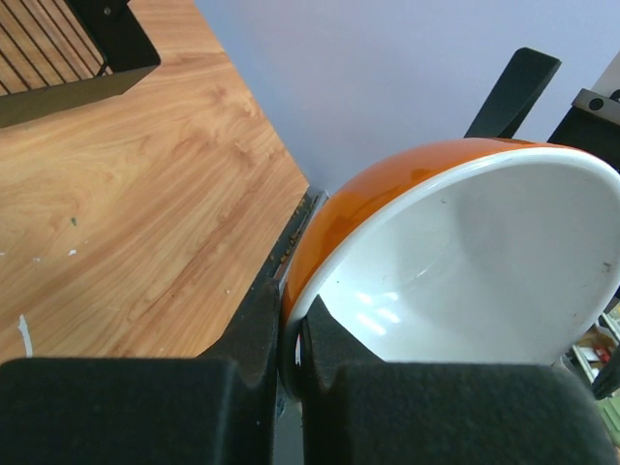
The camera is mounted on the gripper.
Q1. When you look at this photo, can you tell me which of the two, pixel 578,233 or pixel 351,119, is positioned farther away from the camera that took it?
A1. Pixel 351,119 sits farther back.

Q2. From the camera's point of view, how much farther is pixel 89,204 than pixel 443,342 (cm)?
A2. Around 15.1 cm deeper.

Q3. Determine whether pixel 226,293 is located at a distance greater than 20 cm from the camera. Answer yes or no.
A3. yes

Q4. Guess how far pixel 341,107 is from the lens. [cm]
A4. Estimated at 72.0 cm.

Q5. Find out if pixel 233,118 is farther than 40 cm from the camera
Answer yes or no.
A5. yes

